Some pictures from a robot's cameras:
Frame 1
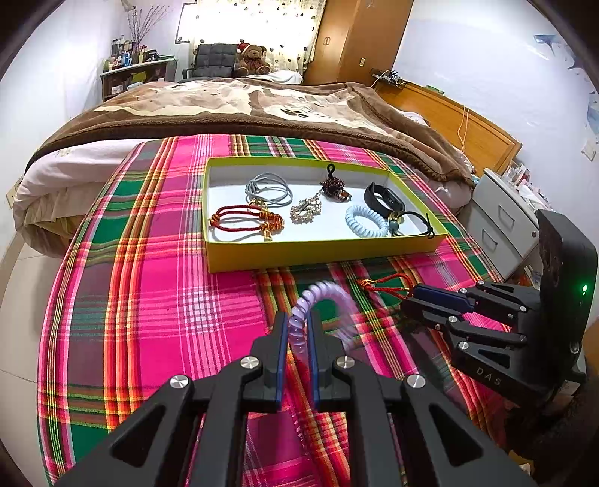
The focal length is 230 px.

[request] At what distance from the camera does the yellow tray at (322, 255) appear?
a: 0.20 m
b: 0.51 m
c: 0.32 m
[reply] a: 0.20 m
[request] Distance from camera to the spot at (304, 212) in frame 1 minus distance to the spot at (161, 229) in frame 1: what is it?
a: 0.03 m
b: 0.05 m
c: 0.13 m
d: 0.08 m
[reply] b: 0.05 m
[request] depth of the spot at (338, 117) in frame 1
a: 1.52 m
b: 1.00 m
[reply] b: 1.00 m
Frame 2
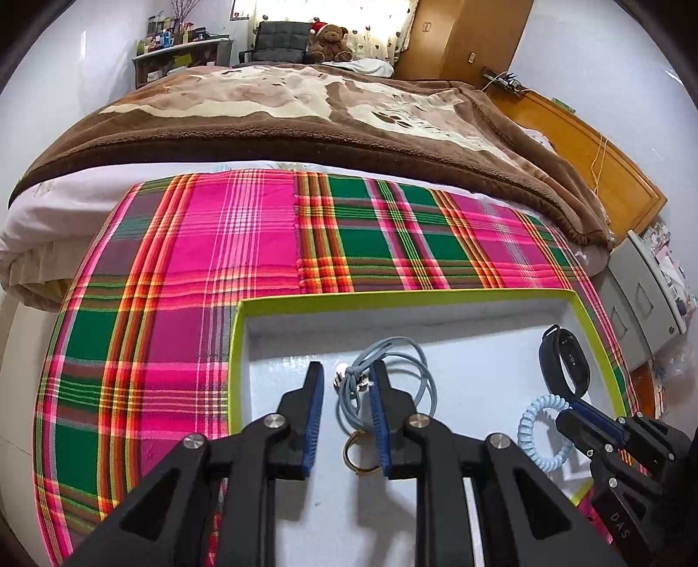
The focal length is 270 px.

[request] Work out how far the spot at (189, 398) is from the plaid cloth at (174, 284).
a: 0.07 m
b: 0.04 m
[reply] a: 0.07 m
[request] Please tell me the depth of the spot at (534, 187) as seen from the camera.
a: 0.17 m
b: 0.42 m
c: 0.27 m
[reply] b: 0.42 m
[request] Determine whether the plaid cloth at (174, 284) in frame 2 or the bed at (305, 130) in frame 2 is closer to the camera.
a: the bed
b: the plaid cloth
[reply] b: the plaid cloth
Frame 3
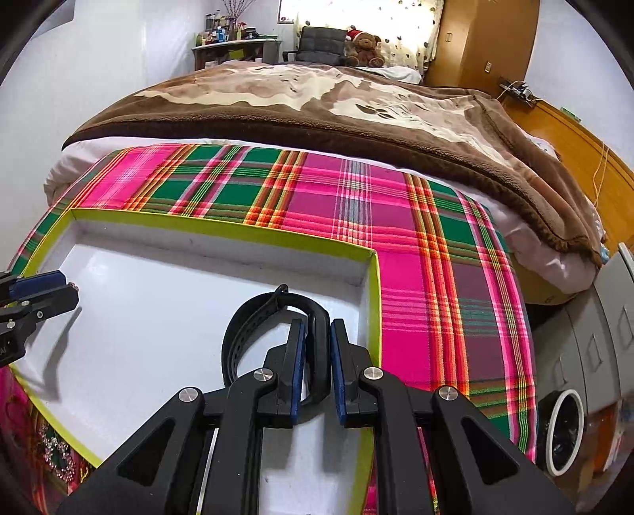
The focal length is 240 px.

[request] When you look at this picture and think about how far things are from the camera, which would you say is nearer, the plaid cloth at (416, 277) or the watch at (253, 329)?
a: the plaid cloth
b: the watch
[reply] b: the watch
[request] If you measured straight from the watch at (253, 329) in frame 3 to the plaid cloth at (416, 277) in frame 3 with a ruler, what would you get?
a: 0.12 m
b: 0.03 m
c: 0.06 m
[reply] a: 0.12 m
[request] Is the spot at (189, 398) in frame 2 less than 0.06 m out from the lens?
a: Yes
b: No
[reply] b: No
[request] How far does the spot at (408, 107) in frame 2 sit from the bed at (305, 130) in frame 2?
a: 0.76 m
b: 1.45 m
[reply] a: 0.76 m
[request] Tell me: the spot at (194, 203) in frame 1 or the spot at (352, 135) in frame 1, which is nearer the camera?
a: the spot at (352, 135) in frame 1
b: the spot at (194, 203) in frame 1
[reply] b: the spot at (194, 203) in frame 1
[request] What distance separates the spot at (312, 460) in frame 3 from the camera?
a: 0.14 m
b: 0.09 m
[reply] b: 0.09 m
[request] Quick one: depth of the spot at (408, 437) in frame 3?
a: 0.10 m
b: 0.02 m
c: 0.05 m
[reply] c: 0.05 m
